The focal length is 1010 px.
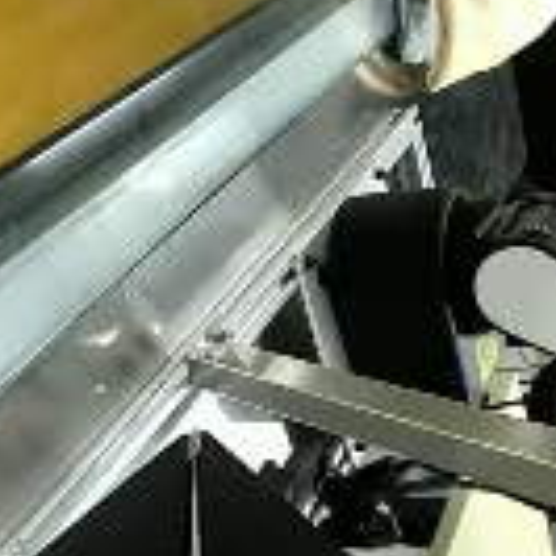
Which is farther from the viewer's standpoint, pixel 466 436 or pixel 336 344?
pixel 336 344

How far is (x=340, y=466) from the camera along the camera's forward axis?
61.8cm

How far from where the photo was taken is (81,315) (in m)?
0.428

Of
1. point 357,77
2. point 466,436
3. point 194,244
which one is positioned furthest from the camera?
point 357,77

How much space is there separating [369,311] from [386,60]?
0.250 m

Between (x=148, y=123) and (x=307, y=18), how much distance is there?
0.200 metres

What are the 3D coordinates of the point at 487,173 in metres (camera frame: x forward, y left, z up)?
(0.984, -0.198, 0.099)

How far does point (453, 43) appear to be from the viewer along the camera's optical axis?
2.600ft

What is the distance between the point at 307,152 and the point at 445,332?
14.3 cm

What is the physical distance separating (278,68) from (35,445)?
0.297m

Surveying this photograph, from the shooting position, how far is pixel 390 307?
0.592 meters

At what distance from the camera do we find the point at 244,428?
1.766ft

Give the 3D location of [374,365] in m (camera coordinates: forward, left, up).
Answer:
(0.620, -0.058, -0.054)

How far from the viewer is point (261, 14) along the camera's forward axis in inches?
23.55

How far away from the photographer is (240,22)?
22.64 inches

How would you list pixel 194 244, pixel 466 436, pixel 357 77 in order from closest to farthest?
pixel 466 436 < pixel 194 244 < pixel 357 77

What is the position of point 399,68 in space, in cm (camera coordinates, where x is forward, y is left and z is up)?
(78.6, -9.2, 16.0)

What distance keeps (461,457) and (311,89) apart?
0.334 metres

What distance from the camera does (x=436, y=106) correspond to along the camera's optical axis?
2.792 ft

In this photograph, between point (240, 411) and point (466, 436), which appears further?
point (240, 411)

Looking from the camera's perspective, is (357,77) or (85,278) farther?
(357,77)

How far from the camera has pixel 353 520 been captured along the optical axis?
23.81 inches

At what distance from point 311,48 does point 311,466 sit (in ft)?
0.859
